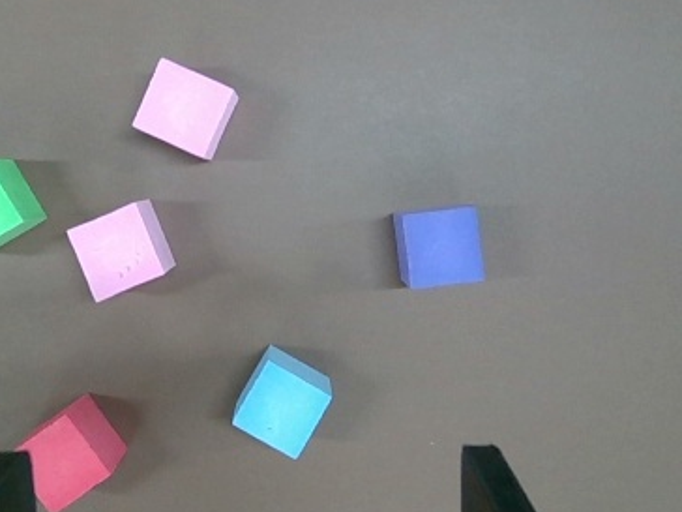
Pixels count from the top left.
Prompt: How far away along the pointing direction is the light blue cube @ (x=285, y=398) from the gripper fingertips (inches)?
Response: Around 15.7 inches

Prompt: Left/right offset of the light blue cube @ (x=285, y=398) with respect to the end effector (inches)?
Response: Right by 0.2 inches

